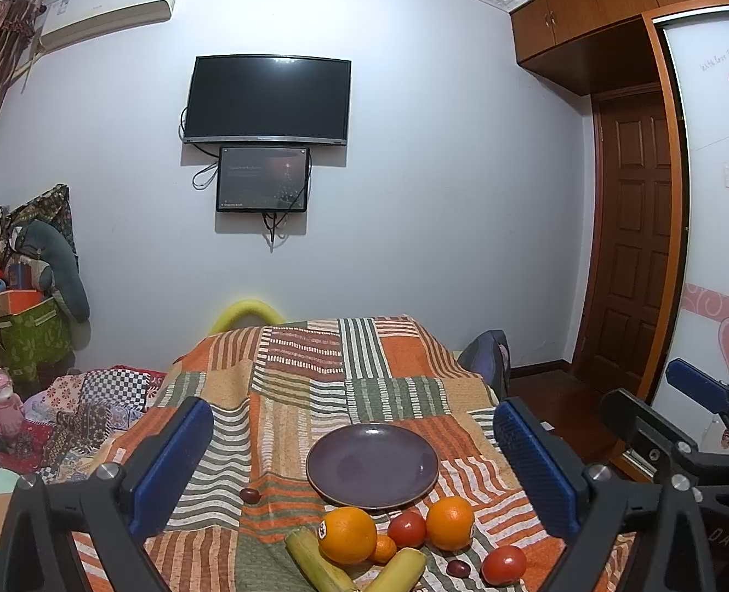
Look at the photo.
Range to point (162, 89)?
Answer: 3.8 feet
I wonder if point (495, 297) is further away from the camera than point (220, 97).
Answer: Yes
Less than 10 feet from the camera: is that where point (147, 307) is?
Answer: Yes
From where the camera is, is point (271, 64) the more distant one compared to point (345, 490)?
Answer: Yes
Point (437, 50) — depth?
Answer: 4.7 feet
